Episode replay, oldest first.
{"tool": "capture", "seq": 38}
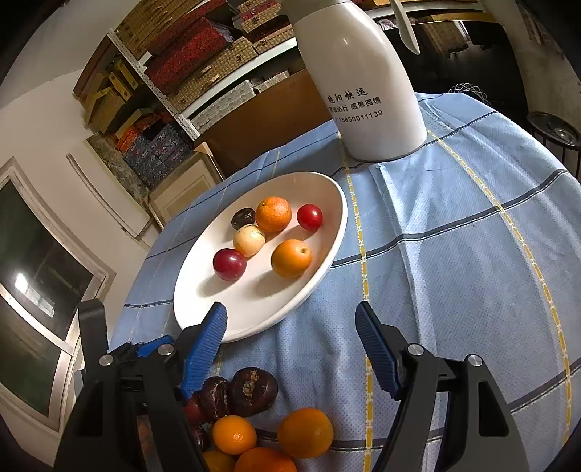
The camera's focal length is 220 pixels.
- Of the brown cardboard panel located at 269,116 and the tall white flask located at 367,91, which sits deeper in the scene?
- the brown cardboard panel
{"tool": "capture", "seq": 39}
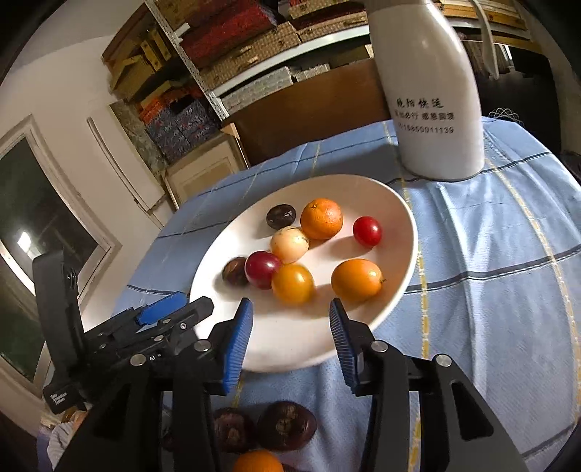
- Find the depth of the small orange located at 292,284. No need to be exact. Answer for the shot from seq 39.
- 19 centimetres
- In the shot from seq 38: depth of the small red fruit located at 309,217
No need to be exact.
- 24 centimetres
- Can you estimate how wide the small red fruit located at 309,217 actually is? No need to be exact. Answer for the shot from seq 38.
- 3 centimetres
